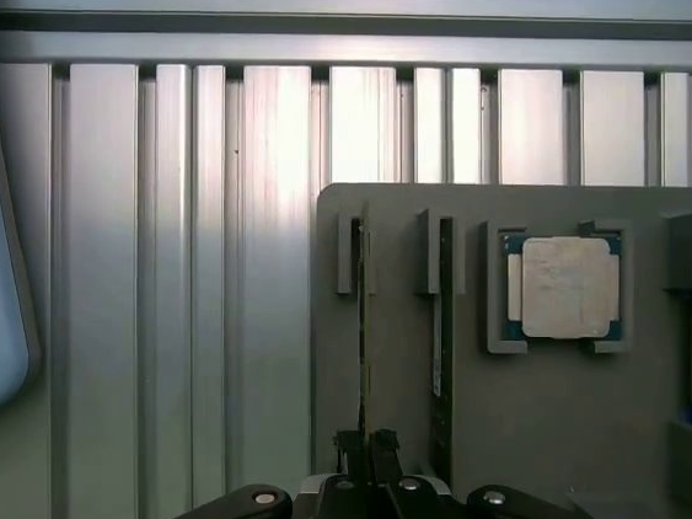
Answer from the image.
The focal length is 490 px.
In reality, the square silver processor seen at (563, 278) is 1.9 inches wide.
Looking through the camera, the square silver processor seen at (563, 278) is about 8.1 inches away.
